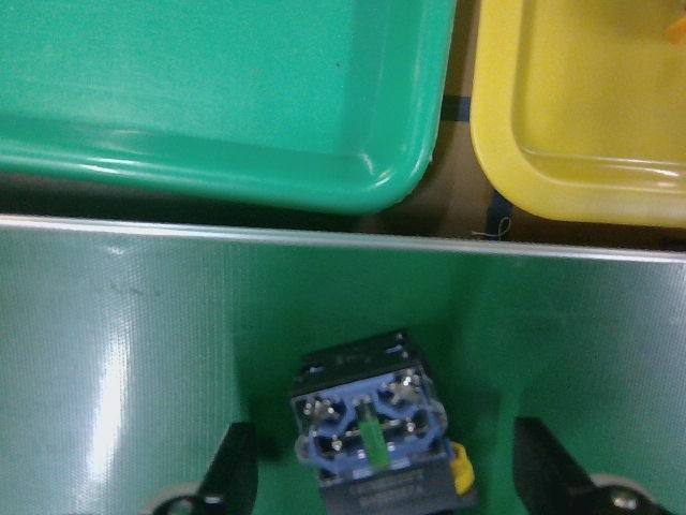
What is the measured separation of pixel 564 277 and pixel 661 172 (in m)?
0.10

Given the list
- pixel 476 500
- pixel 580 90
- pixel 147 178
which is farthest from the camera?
pixel 580 90

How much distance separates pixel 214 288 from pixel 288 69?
0.10m

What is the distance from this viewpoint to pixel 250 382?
14.4cm

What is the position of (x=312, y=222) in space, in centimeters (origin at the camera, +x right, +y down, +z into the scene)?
(-1.3, -1.4, 19.9)

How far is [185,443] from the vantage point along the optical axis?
0.481 ft

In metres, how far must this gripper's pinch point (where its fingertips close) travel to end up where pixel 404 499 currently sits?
0.03

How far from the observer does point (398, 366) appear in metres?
0.13

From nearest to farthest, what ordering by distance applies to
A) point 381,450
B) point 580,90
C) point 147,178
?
point 381,450, point 147,178, point 580,90

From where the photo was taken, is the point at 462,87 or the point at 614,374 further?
the point at 462,87

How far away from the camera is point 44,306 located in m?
0.14

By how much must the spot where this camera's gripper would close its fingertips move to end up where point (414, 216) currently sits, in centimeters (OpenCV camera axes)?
(1.7, -7.5, 4.6)

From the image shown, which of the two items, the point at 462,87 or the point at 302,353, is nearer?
the point at 302,353

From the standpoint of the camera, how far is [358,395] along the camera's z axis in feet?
0.42

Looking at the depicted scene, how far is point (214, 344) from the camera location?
0.466 ft

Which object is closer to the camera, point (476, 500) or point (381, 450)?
point (381, 450)

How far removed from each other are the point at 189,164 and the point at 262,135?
0.03 m

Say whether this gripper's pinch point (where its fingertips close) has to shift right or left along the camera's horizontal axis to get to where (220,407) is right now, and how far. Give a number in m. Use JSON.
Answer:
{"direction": "left", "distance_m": 0.048}

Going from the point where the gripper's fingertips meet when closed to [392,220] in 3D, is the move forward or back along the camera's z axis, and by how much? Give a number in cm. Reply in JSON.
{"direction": "forward", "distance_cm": 4.6}

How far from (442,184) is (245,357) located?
0.11 m

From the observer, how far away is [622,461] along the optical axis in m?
0.15

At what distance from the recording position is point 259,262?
5.46 inches

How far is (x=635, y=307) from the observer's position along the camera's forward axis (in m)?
0.14

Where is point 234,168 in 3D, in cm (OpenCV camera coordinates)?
(-3.9, -3.2, 17.7)

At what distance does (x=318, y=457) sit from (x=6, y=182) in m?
0.17

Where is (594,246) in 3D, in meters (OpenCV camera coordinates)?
(0.103, -0.005, 0.207)

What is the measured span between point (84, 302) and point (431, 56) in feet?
0.44
